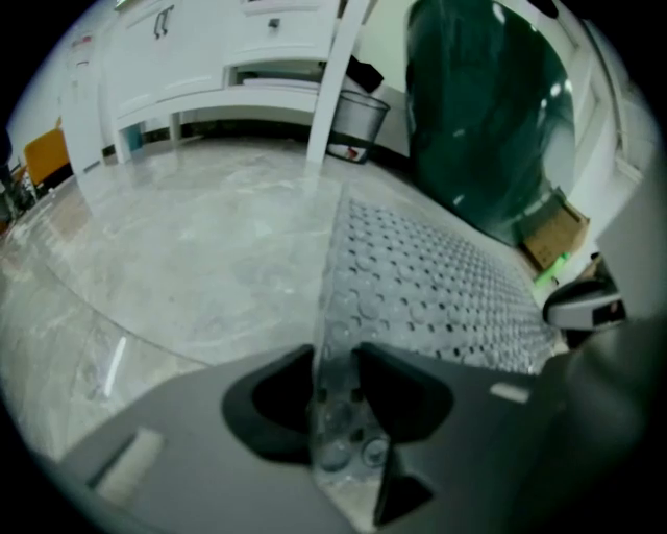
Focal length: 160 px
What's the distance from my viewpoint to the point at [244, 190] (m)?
0.233
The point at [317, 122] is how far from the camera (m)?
0.355
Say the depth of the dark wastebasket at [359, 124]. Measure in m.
0.497
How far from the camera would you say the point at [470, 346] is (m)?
0.133
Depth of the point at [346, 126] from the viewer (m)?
0.514
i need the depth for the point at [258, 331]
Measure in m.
0.106
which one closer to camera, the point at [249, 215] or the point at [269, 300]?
point at [269, 300]
